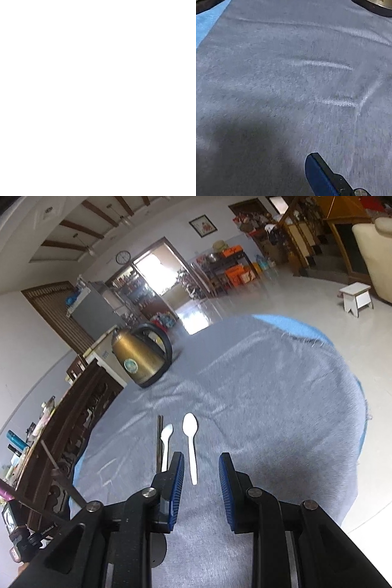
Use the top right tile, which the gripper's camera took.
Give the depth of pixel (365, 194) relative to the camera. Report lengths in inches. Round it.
3 inches.
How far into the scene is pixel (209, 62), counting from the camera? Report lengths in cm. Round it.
24 centimetres.
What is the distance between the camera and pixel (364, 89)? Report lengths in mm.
260 millimetres.
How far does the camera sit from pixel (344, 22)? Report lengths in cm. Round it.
38 centimetres.
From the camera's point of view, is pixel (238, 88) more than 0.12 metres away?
Yes.
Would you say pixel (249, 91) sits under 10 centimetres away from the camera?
No.
